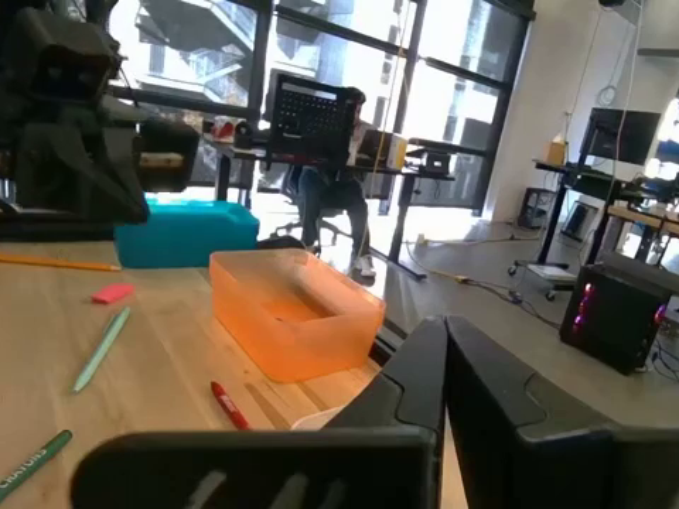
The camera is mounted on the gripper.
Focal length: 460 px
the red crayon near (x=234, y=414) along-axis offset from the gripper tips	20.1 centimeters
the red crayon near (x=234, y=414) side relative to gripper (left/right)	left
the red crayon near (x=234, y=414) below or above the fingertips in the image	below
